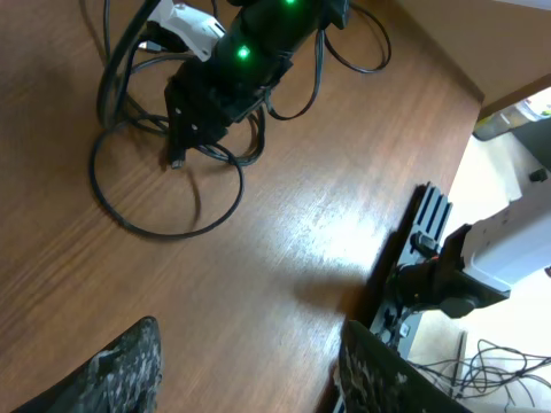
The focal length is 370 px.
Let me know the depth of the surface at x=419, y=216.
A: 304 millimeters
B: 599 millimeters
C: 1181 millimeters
B: 599 millimeters
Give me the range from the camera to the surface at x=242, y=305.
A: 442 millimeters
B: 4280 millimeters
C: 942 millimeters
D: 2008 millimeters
A: 442 millimeters
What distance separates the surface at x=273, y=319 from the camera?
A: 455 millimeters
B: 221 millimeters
A: 455 millimeters
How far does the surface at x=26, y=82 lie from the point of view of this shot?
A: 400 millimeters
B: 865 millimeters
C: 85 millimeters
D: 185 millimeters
A: 400 millimeters
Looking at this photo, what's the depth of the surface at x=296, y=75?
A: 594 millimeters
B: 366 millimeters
A: 594 millimeters
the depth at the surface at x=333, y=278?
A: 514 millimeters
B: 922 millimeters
A: 514 millimeters
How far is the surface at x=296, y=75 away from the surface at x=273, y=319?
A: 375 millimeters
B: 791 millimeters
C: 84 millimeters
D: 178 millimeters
A: 375 millimeters
